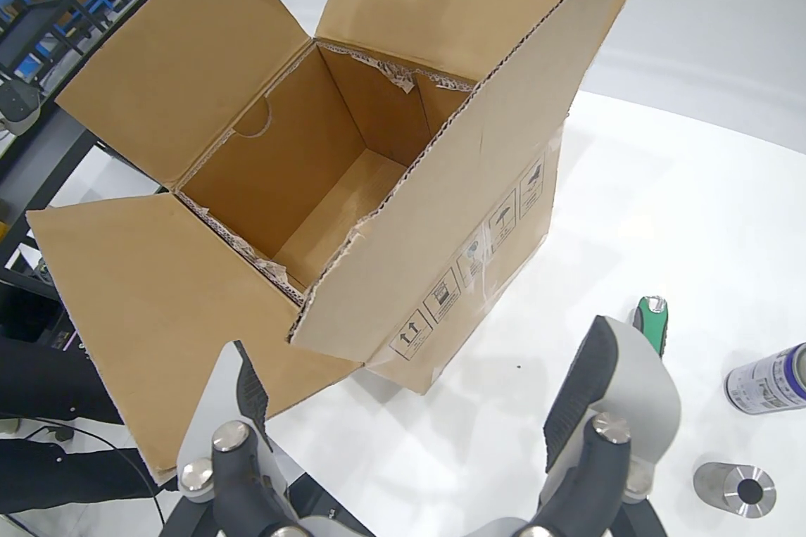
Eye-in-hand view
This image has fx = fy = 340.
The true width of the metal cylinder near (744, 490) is 0.034 meters.
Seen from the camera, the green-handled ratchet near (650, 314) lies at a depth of 0.313 meters.
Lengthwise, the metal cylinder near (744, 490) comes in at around 0.059 meters.
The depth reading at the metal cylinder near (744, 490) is 0.236 meters.
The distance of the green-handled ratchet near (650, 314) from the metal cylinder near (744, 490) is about 0.150 meters.
